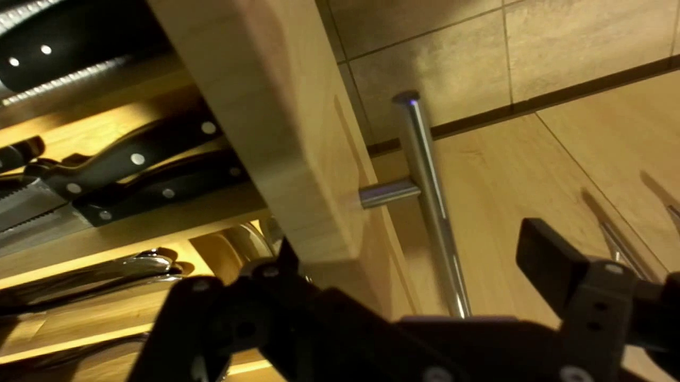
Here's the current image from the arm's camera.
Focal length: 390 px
How far off is pixel (257, 315) from whoever took this picture? In millimeters, please. 113
Tell me the distance between the camera and pixel (383, 165). In millimeters, please. 907
What depth would a depth sensor at the camera report for pixel (640, 66)? In millimeters, please. 859
Compute the depth of pixel (126, 282) in camera coordinates. In millimeters, please. 246
Which of pixel (654, 157) and pixel (483, 168) is at the greater distance from the camera? pixel (483, 168)
How far away from the viewer does pixel (103, 323) sit? In millimeters, please. 250
